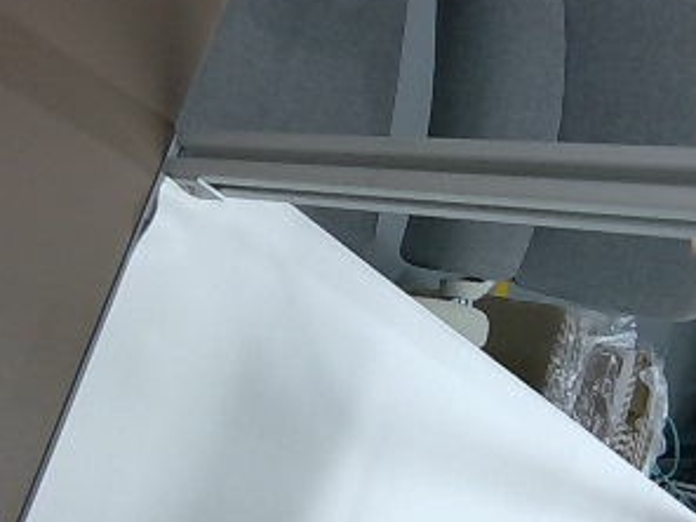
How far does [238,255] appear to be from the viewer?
654mm

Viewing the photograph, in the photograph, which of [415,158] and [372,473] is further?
[372,473]

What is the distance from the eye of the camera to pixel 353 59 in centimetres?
120.0

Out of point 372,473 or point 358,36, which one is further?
point 358,36

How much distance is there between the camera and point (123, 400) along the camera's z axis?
585 millimetres

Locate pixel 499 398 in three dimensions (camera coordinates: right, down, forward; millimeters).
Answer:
(124, 113, 886)

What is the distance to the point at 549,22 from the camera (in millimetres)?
1224

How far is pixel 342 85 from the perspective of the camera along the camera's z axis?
118.5 centimetres

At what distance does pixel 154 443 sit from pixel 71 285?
0.343 feet

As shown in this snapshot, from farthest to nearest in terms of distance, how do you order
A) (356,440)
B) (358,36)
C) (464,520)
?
(358,36)
(464,520)
(356,440)

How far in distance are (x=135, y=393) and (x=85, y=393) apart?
0.033 metres

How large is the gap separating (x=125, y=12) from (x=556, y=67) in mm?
734

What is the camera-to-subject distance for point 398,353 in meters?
0.781

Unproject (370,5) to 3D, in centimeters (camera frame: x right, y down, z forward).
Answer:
(2.5, -28.1, 122.4)

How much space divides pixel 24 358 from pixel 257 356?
0.551 feet

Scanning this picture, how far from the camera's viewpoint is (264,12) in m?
1.096

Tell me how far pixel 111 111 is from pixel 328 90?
1.990ft

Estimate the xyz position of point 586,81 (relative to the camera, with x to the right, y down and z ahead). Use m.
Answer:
(0.268, -0.201, 1.239)

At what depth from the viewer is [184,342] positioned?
0.619 meters

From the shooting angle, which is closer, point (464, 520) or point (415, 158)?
point (415, 158)

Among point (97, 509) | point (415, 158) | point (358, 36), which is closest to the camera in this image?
point (415, 158)

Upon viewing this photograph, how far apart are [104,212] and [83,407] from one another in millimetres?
103

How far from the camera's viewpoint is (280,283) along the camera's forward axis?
0.684 meters
